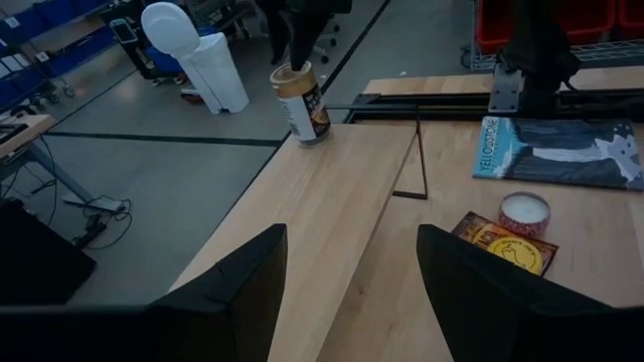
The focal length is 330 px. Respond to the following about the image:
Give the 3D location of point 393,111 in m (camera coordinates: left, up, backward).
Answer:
(-0.156, 0.163, -0.727)

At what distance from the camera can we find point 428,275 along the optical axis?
9.6 centimetres

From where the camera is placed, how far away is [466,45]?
2.62 metres

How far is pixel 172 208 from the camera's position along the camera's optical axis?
2050 millimetres

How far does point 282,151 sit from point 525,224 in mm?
353

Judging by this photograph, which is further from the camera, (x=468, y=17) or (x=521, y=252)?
(x=468, y=17)

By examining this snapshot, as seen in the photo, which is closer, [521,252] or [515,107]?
[521,252]

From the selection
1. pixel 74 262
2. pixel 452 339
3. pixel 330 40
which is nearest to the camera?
pixel 452 339

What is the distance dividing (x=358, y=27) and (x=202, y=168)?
7.876 feet

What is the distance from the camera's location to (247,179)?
6.737 feet

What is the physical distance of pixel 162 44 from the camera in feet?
7.69

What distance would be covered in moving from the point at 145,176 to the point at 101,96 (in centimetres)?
269.3

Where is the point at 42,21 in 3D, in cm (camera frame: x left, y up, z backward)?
(356.8, 206.4, -409.3)

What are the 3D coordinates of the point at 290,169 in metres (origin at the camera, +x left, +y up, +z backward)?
(0.048, 0.021, -0.462)

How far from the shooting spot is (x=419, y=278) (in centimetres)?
44.8

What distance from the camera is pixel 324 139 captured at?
0.48 m

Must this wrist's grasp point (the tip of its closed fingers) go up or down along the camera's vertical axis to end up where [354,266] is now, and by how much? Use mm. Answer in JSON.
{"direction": "down", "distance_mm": 62}

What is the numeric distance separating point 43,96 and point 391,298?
5449mm

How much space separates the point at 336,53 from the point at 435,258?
11.114 ft

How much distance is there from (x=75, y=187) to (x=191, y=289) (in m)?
2.77

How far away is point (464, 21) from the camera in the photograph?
2.96 meters

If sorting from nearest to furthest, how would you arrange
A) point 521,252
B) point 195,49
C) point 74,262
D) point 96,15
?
point 521,252 < point 74,262 < point 195,49 < point 96,15

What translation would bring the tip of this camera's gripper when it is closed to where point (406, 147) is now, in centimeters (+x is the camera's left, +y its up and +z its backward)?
(-9.7, 6.8, -31.7)

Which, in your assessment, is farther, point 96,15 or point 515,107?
point 96,15

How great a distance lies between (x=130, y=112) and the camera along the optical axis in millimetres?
3532

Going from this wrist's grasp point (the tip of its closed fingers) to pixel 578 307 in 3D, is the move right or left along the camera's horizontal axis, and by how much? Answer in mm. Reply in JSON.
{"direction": "right", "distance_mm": 35}

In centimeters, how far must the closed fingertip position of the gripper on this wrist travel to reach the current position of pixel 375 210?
26.0
